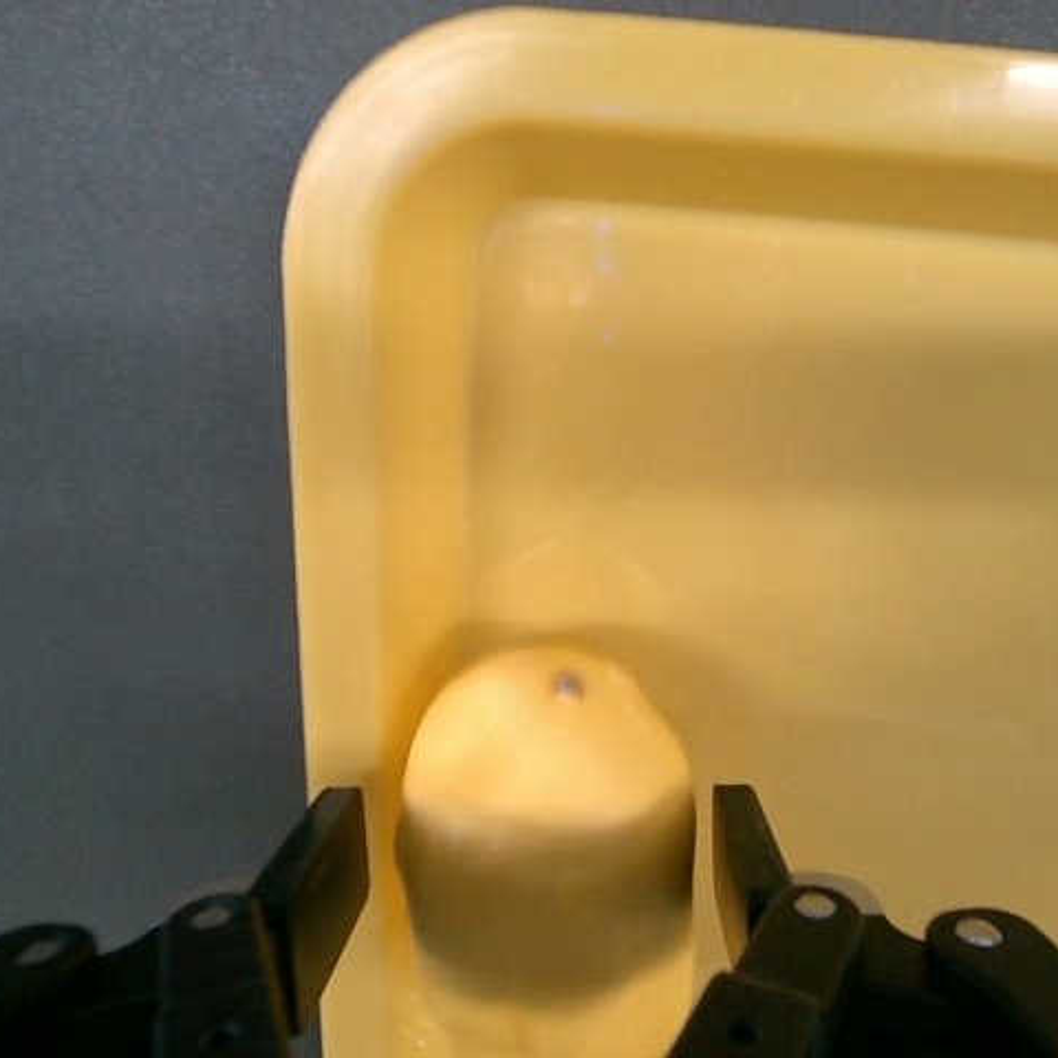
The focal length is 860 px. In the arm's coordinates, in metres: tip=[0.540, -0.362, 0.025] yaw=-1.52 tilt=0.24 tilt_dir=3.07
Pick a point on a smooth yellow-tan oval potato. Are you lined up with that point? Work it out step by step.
Smooth yellow-tan oval potato: pixel (547, 783)
Spot straight below the gripper: (539, 861)
Offset right in the image ~ 0.003 m
Offset up in the image ~ 0.029 m
Image right, in the arm's axes = (cos(yaw), sin(yaw)) = (cos(-1.52), sin(-1.52)) = (0.051, -0.999)
Image up, in the arm's axes = (-sin(yaw), cos(yaw)) = (0.999, 0.051)
Move = offset right * image right + offset up * image up = 0.003 * (0.051, -0.999) + 0.029 * (0.999, 0.051) = (0.029, -0.002) m
Target = tip + move = (0.540, -0.362) + (0.029, -0.002) = (0.569, -0.364) m
Length of the move = sqrt(0.029**2 + (-0.002)**2) = 0.029 m
Lined up (within 0.02 m)? 0.029 >= 0.02, so no
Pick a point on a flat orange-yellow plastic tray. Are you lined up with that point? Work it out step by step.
Flat orange-yellow plastic tray: pixel (807, 331)
Spot straight below the gripper: (539, 861)
Offset right in the image ~ 0.051 m
Offset up in the image ~ 0.097 m
Image right, in the arm's axes = (cos(yaw), sin(yaw)) = (cos(-1.52), sin(-1.52)) = (0.051, -0.999)
Image up, in the arm's axes = (-sin(yaw), cos(yaw)) = (0.999, 0.051)
Move = offset right * image right + offset up * image up = 0.051 * (0.051, -0.999) + 0.097 * (0.999, 0.051) = (0.100, -0.046) m
Target = tip + move = (0.540, -0.362) + (0.100, -0.046) = (0.640, -0.408) m
Length of the move = sqrt(0.100**2 + (-0.046)**2) = 0.110 m
Lined up (within 0.02 m)? 0.110 >= 0.02, so no
